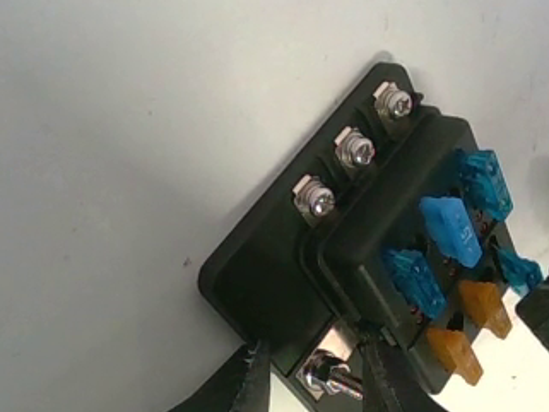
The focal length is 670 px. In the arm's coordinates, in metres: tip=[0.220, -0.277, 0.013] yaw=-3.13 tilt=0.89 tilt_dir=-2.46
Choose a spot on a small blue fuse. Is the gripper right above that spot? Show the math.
Small blue fuse: at (411, 274)
Going straight down, the gripper lands at: (279, 346)
Error right in the picture ≈ 0.018 m
Error up in the picture ≈ 0.019 m
Picture right, in the arm's axes = (cos(yaw), sin(yaw)) = (cos(-3.13), sin(-3.13)) = (-1.000, -0.012)
Picture up, in the arm's axes = (-sin(yaw), cos(yaw)) = (0.012, -1.000)
Move = error right × picture right + error up × picture up = 0.018 × (-1.000, -0.012) + 0.019 × (0.012, -1.000) = (-0.018, -0.019) m
New position = tip + move = (0.220, -0.277) + (-0.018, -0.019) = (0.202, -0.296) m
Distance to move = √((-0.018)² + (-0.019)²) = 0.026 m
Lined up (within 0.02 m)? 0.026 ≥ 0.02, so no
